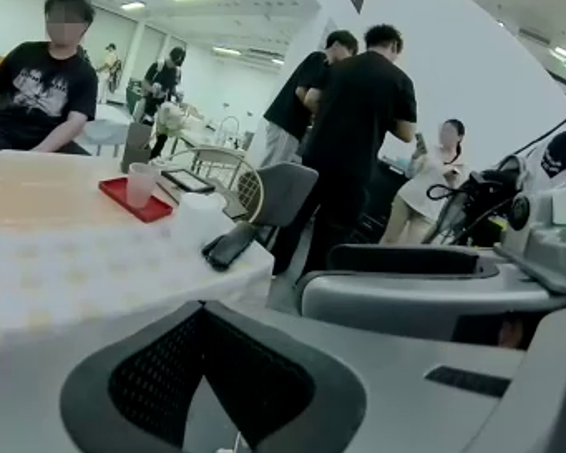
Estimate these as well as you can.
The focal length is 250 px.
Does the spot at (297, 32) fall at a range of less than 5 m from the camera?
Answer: Yep
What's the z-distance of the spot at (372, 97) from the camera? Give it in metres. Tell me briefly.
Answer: About 1.29 m from the camera.
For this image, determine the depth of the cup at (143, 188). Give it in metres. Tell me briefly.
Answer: That's 0.54 m.
